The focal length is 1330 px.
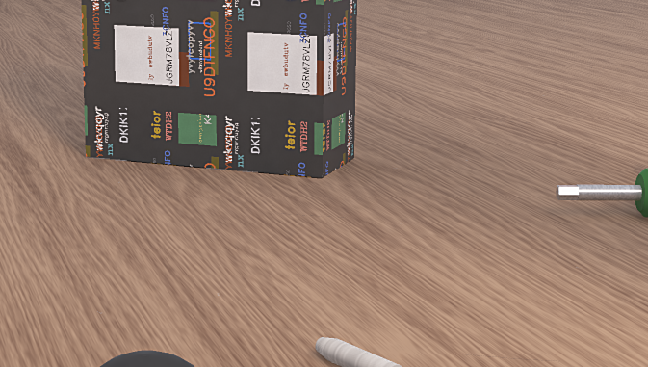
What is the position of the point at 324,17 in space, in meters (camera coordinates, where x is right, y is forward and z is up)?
(0.000, 0.748, 0.093)

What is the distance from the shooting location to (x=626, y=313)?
540mm

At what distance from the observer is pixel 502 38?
1447mm

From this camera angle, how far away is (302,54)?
0.756 m

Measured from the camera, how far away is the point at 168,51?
784 mm

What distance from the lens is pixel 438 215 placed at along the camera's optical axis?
0.691m

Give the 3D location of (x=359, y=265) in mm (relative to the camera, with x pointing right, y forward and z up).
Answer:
(16, 601, -37)

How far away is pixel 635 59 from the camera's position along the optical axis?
1292mm

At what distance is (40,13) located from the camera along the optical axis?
1635mm

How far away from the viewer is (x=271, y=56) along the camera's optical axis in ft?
2.503

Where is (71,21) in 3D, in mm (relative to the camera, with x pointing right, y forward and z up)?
(-295, 1555, 189)

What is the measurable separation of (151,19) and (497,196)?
0.746 feet

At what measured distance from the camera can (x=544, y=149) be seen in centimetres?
86.0
